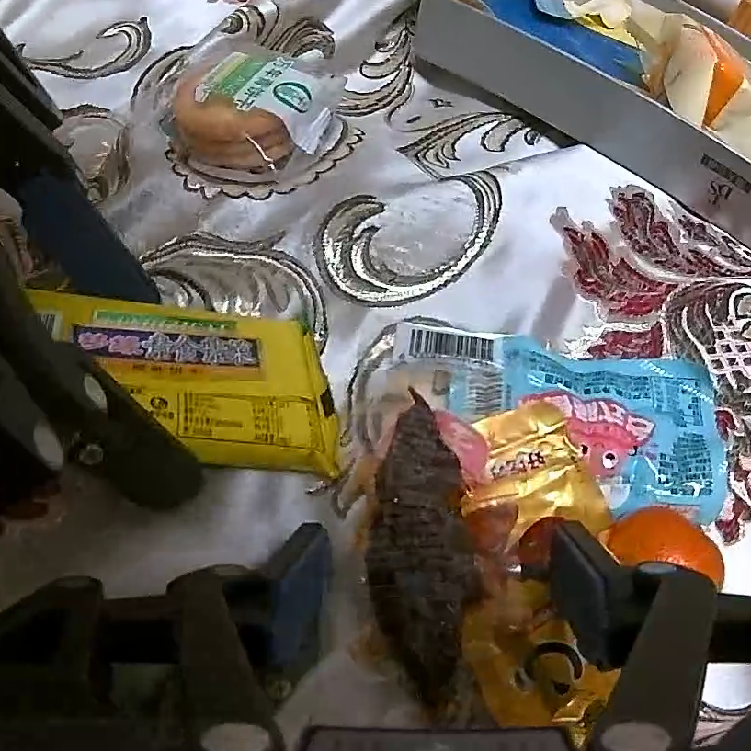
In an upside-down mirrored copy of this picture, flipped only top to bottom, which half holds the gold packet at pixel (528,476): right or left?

right

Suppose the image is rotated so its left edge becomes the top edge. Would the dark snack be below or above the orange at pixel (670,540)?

above

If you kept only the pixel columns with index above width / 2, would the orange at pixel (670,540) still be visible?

yes

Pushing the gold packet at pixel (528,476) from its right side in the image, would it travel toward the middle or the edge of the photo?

the middle

